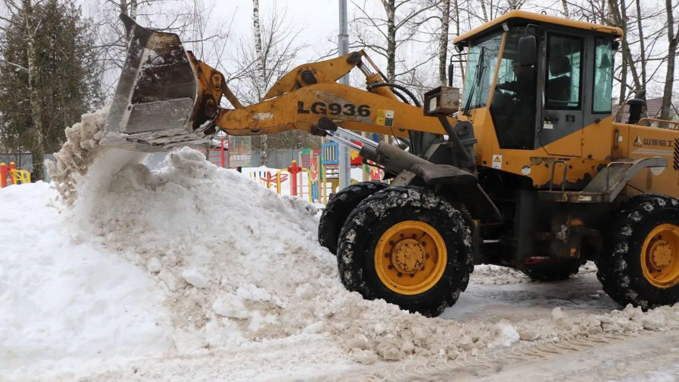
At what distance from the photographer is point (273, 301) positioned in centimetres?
429

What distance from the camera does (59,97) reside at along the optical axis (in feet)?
83.2

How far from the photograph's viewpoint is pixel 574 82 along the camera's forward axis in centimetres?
539

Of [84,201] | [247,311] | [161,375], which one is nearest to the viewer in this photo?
[161,375]

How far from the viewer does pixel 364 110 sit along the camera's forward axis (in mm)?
4750

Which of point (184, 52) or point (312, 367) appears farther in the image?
point (184, 52)

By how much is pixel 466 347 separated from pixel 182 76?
3.18 meters

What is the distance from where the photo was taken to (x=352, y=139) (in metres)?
6.37

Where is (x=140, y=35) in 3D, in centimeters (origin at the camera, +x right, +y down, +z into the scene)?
(-167, -130, 423)

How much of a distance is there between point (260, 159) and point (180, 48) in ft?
72.6

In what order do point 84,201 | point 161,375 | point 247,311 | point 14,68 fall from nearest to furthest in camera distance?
point 161,375 < point 247,311 < point 84,201 < point 14,68

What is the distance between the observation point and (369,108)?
4.77 m

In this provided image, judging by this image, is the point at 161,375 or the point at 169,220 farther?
the point at 169,220

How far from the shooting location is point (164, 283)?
4293 millimetres

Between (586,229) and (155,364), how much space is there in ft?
14.0

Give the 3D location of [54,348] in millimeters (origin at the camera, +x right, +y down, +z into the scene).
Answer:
(-1986, 1100, 3527)

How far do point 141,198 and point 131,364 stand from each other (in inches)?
76.9

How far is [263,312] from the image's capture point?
4184 millimetres

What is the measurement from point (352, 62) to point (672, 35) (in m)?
12.6

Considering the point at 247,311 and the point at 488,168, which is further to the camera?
the point at 488,168

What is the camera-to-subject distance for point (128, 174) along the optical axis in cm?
510

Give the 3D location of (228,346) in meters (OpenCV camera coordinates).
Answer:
(-0.83, 1.17, 3.79)

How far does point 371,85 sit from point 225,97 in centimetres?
158
